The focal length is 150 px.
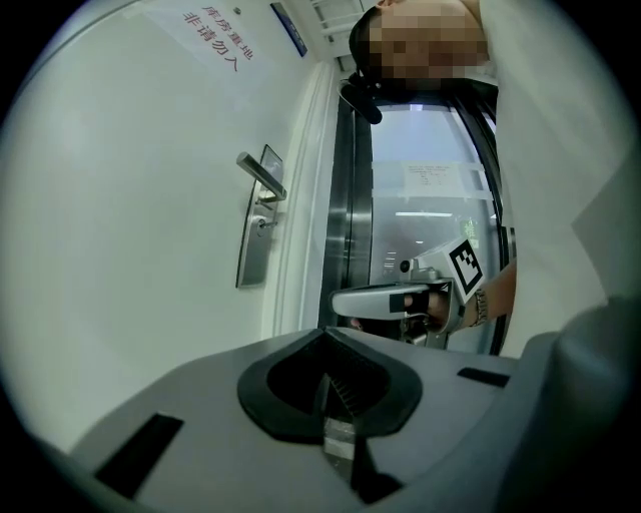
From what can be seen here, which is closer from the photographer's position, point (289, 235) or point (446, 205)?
point (289, 235)

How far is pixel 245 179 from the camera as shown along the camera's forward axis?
272mm

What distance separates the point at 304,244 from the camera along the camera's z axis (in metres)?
0.425

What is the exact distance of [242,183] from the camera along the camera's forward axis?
10.51 inches

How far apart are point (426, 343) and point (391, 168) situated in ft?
2.808

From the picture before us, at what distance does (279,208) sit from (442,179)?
0.813 m

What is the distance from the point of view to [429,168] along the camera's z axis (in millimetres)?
641

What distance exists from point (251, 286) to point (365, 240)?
0.566 metres

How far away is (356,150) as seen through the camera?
31.47 inches

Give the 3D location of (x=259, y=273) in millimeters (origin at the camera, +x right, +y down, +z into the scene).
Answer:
(-137, 42, 321)

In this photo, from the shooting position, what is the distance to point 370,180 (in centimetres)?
75.2

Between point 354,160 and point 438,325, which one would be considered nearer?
point 438,325

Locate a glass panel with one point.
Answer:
(421, 201)

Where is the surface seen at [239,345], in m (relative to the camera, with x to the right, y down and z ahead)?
(-0.173, 0.192, 0.269)

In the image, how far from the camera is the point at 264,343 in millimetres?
79

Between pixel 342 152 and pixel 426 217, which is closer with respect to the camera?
pixel 426 217

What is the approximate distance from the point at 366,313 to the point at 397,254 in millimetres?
617

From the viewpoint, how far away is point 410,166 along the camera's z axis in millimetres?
682
